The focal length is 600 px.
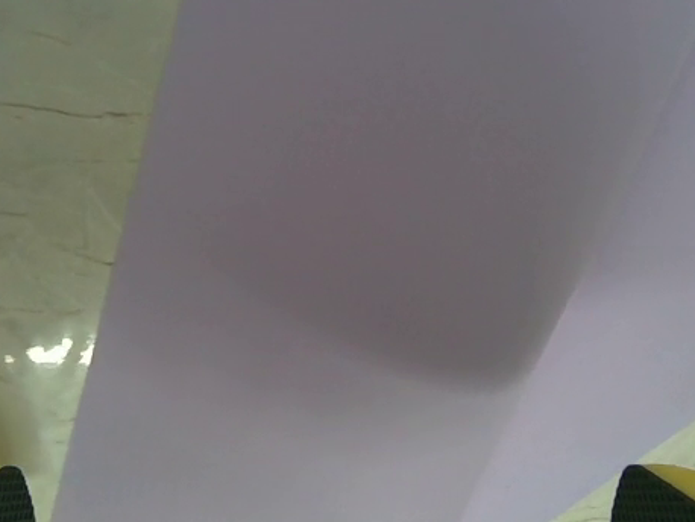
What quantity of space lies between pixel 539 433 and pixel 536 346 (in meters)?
0.026

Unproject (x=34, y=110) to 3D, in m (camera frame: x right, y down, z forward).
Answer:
(-0.042, -0.020, 0.078)

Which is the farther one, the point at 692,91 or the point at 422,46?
the point at 692,91

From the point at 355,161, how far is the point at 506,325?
0.170 ft

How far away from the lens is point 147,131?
85 mm

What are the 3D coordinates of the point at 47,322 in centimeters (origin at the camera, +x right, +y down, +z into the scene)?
(-4.6, 1.0, 8.9)

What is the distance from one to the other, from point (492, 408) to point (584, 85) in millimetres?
70

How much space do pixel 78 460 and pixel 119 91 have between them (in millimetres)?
63

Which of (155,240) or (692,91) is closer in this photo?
(155,240)

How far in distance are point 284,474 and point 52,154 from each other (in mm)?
74

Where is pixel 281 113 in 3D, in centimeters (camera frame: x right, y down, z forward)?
(-1.0, -2.3, 9.1)

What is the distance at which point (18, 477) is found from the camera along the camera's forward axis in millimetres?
87

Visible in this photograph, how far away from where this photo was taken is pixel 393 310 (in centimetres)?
11.4

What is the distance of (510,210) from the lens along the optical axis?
116mm

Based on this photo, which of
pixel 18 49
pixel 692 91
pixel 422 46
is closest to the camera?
pixel 18 49

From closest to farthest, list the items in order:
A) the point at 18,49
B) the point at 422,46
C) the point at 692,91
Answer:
the point at 18,49 < the point at 422,46 < the point at 692,91

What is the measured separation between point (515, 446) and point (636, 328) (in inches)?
1.58

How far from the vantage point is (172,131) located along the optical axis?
8.6cm

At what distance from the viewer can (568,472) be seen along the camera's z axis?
0.156 metres

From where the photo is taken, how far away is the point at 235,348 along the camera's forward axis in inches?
4.06

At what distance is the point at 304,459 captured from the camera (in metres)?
0.119

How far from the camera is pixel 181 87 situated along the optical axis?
3.33 inches

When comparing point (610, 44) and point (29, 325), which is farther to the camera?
point (610, 44)
